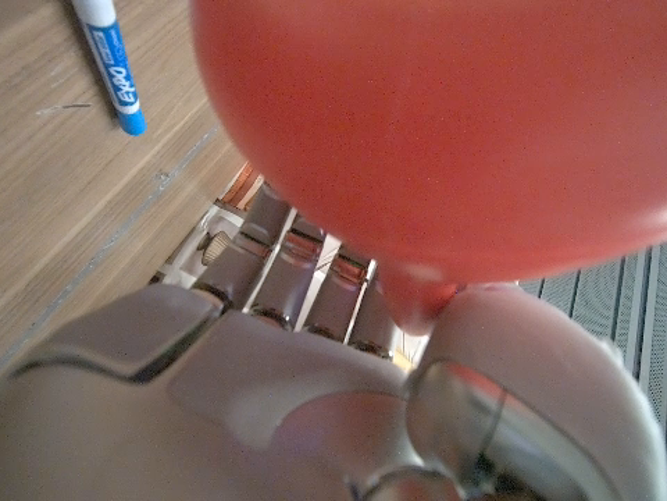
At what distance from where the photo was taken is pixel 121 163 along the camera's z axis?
0.978 feet

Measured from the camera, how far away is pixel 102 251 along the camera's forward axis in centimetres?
36.3

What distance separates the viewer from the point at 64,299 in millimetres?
354

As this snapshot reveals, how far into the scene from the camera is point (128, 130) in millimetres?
255

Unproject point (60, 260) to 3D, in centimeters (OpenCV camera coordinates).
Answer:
(-25.6, 1.0, 30.1)

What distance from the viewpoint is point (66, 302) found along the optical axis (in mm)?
360

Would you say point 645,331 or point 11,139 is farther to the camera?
point 645,331

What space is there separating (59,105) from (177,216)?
0.336 metres

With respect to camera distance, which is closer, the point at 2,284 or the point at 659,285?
the point at 2,284

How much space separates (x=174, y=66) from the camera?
28.3cm

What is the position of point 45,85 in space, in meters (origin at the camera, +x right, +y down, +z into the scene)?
(-0.165, -0.087, 0.187)

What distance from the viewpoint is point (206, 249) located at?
655 millimetres

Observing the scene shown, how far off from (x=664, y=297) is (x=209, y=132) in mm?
1765

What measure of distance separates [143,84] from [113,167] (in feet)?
0.256

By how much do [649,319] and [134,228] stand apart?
1.796 m

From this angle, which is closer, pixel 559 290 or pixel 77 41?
pixel 77 41

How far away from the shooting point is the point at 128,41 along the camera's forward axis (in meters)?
0.221
